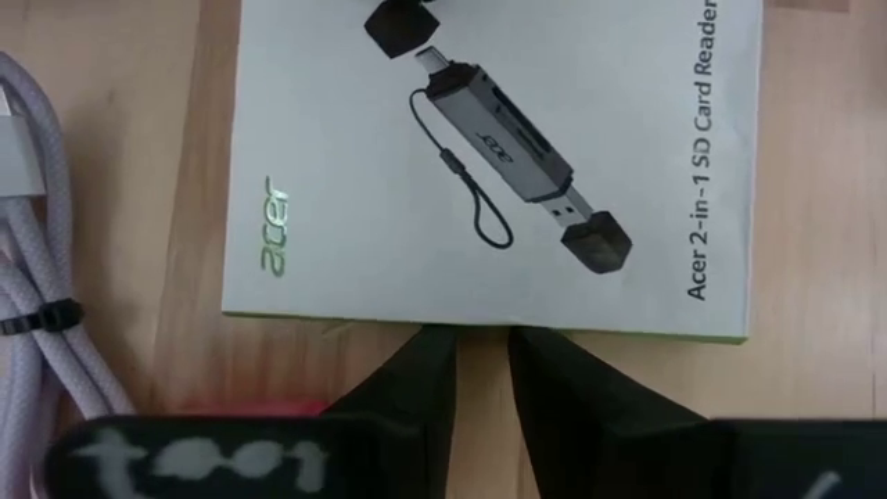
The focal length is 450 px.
lateral gap to the flat white card-reader box at (484, 165) (centimeters): left: 0.2
the flat white card-reader box at (484, 165) depth estimate (centimeters): 9.5
